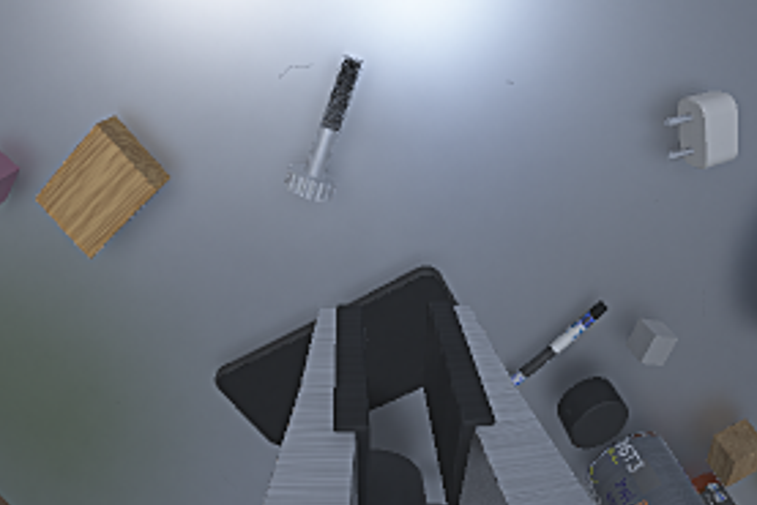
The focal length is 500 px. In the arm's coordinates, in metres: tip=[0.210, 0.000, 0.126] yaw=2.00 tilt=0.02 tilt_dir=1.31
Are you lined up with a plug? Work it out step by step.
Plug: pixel (706, 129)
Going straight down, the gripper lands at: (364, 176)
Error right in the picture ≈ 0.178 m
Error up in the picture ≈ 0.034 m
Picture right, in the arm's axes = (cos(yaw), sin(yaw)) = (cos(2.00), sin(2.00)) = (-0.416, 0.909)
Picture up, in the arm's axes = (-sin(yaw), cos(yaw)) = (-0.909, -0.416)
Move = error right × picture right + error up × picture up = 0.178 × (-0.416, 0.909) + 0.034 × (-0.909, -0.416) = (-0.105, 0.148) m
Goal = tip + move = (0.210, 0.000) + (-0.105, 0.148) = (0.105, 0.148) m
Distance to move = √((-0.105)² + 0.148²) = 0.181 m
Lined up (within 0.02 m)? 0.181 ≥ 0.02, so no
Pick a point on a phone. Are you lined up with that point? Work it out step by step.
Phone: pixel (389, 356)
Going straight down, the gripper lands at: (364, 176)
Error right in the picture ≈ 0.014 m
Error up in the picture ≈ -0.102 m
Picture right, in the arm's axes = (cos(yaw), sin(yaw)) = (cos(2.00), sin(2.00)) = (-0.416, 0.909)
Picture up, in the arm's axes = (-sin(yaw), cos(yaw)) = (-0.909, -0.416)
Move = error right × picture right + error up × picture up = 0.014 × (-0.416, 0.909) + (-0.102) × (-0.909, -0.416) = (0.087, 0.055) m
Goal = tip + move = (0.210, 0.000) + (0.087, 0.055) = (0.297, 0.055) m
Distance to move = √(0.087² + 0.055²) = 0.103 m
Lined up (within 0.02 m)? 0.103 ≥ 0.02, so no
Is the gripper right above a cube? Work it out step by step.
Cube: pixel (651, 342)
Going straight down, the gripper lands at: (364, 176)
Error right in the picture ≈ 0.178 m
Error up in the picture ≈ -0.100 m
Picture right, in the arm's axes = (cos(yaw), sin(yaw)) = (cos(2.00), sin(2.00)) = (-0.416, 0.909)
Picture up, in the arm's axes = (-sin(yaw), cos(yaw)) = (-0.909, -0.416)
Move = error right × picture right + error up × picture up = 0.178 × (-0.416, 0.909) + (-0.100) × (-0.909, -0.416) = (0.017, 0.203) m
Goal = tip + move = (0.210, 0.000) + (0.017, 0.203) = (0.227, 0.203) m
Distance to move = √(0.017² + 0.203²) = 0.204 m
Lined up (within 0.02 m)? 0.204 ≥ 0.02, so no
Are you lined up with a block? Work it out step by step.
Block: pixel (102, 184)
Going straight down, the gripper lands at: (364, 176)
Error right in the picture ≈ -0.126 m
Error up in the picture ≈ 0.007 m
Picture right, in the arm's axes = (cos(yaw), sin(yaw)) = (cos(2.00), sin(2.00)) = (-0.416, 0.909)
Picture up, in the arm's axes = (-sin(yaw), cos(yaw)) = (-0.909, -0.416)
Move = error right × picture right + error up × picture up = -0.126 × (-0.416, 0.909) + 0.007 × (-0.909, -0.416) = (0.046, -0.117) m
Goal = tip + move = (0.210, 0.000) + (0.046, -0.117) = (0.256, -0.117) m
Distance to move = √(0.046² + (-0.117)²) = 0.126 m
Lined up (within 0.02 m)? 0.126 ≥ 0.02, so no
